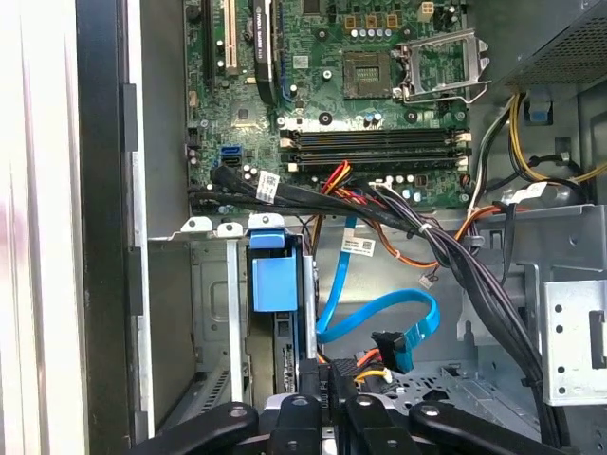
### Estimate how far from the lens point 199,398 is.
Roughly 26.7 cm from the viewpoint.

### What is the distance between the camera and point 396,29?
It's about 32.8 cm away.

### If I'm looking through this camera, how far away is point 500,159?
Estimated at 33.7 cm.

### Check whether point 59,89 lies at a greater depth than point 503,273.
yep

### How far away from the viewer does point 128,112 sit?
About 17.2 cm from the camera.

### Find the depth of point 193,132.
Its depth is about 31.9 cm.

